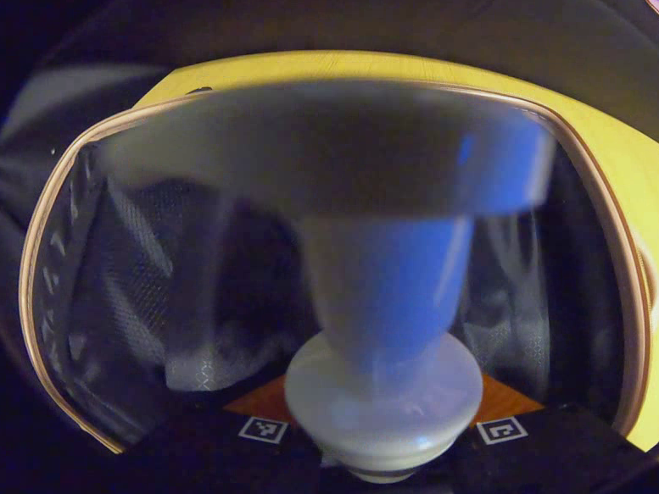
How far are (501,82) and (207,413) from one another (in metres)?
0.47

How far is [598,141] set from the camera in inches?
8.66

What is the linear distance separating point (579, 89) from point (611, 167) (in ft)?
0.59

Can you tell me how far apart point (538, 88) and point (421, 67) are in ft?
0.66

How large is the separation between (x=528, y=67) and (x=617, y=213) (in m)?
0.33

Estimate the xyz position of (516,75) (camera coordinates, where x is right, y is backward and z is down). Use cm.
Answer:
(26.7, -26.9, -30.6)

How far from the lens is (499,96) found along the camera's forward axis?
142 millimetres

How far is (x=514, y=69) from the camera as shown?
254 millimetres

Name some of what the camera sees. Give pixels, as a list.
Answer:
- open suitcase (97, 266)

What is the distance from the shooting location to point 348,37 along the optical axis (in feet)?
0.90

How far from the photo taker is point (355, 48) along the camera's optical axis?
298mm

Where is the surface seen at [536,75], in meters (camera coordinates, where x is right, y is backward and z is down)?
(0.295, -0.247, -0.304)

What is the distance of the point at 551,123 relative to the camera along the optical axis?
0.427ft

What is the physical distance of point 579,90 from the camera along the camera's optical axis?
0.754ft

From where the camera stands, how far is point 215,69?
0.33 metres
